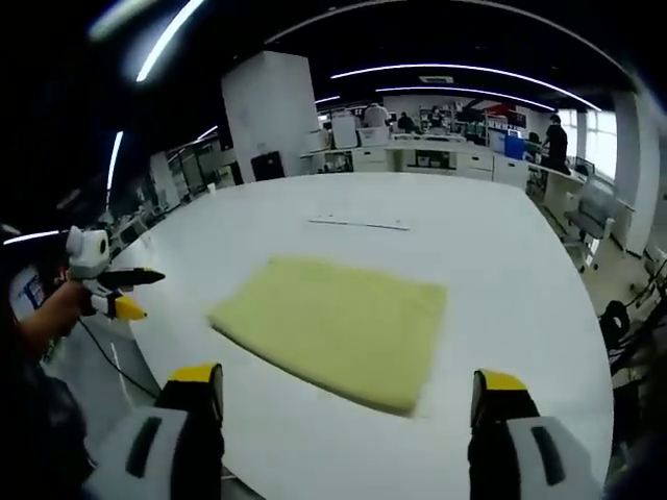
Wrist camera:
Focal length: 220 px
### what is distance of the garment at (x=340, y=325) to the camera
12.3 in.

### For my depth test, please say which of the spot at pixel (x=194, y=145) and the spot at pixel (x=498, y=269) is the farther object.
The spot at pixel (x=194, y=145).

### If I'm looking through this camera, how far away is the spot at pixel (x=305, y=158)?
108.8 in.

